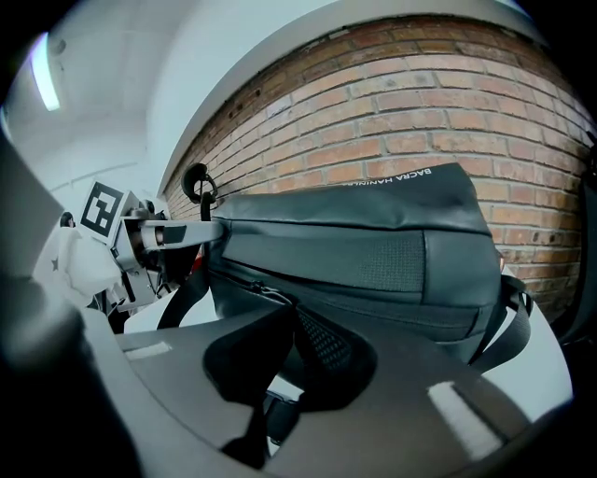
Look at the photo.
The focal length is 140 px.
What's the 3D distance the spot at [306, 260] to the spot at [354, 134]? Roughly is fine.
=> Just about 391 mm.
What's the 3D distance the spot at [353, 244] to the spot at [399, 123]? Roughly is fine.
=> Just about 387 mm.
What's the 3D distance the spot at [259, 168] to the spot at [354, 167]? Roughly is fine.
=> Just about 375 mm.
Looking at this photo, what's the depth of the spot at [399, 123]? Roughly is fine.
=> Depth: 249 mm.
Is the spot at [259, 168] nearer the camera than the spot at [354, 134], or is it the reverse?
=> the spot at [354, 134]
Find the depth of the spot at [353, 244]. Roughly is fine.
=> It's roughly 104 mm from the lens.
